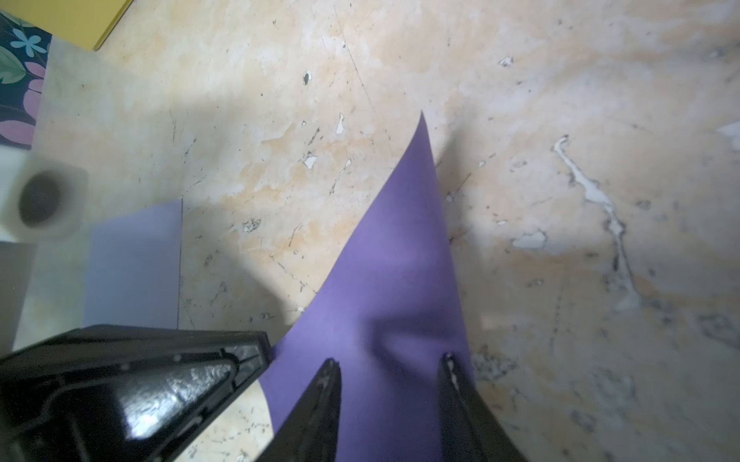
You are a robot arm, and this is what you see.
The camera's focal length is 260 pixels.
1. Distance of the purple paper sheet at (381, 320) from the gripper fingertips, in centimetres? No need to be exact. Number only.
2
